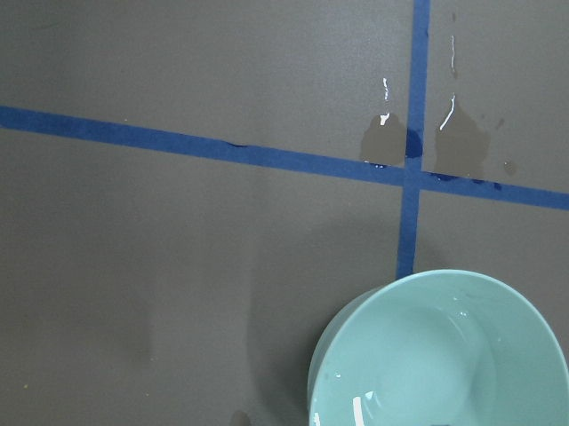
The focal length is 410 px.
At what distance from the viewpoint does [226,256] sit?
200 millimetres

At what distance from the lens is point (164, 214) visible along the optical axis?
19.6 cm

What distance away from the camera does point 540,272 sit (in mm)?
232

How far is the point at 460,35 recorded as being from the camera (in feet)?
0.76

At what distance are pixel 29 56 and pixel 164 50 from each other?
6.0 cm

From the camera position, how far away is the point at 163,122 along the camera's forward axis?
198 millimetres

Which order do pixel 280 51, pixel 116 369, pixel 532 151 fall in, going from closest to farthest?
pixel 116 369 → pixel 280 51 → pixel 532 151

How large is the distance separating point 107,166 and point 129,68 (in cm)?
4.8

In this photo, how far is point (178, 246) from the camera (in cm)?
19.6

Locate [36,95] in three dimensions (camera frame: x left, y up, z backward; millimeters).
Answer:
(114, 55, -188)

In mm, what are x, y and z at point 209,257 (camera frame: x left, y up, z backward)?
(36, -21, -198)

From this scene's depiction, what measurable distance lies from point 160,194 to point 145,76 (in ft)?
0.19

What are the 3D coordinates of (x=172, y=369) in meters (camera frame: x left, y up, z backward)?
(0.052, -0.072, -0.192)

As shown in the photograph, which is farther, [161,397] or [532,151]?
[532,151]

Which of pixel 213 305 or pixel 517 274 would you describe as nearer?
pixel 213 305

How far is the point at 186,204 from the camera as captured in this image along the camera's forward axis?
198 mm

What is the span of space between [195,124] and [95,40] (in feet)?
0.20

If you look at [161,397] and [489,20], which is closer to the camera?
[161,397]

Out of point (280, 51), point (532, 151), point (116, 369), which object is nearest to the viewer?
point (116, 369)

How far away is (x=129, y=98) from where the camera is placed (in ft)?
0.64

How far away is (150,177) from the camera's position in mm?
195

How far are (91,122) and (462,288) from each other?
18.6 centimetres

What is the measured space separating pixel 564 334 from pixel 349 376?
0.13 meters
